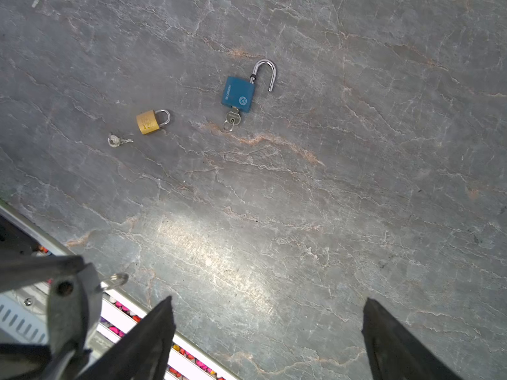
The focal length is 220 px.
Q: Hand placement for shoving the loose key located at (117, 140) away from the gripper: left or right side of it, from the camera's view?
A: Right
Q: Sweeping a sheet leftward across the whole view, which ends up covered last: the brass padlock located at (148, 122) or the blue padlock located at (238, 93)?
A: The brass padlock
Q: Suppose a light puff of air blows the loose key located at (117, 140) slightly toward the camera's left. Do the loose key located at (117, 140) and the blue padlock located at (238, 93) end up further apart or closer together?
A: Further apart
Q: In the camera view, is neither 'the gripper is left of the brass padlock located at (148, 122)' nor 'the brass padlock located at (148, 122) is right of the gripper' false?
A: No
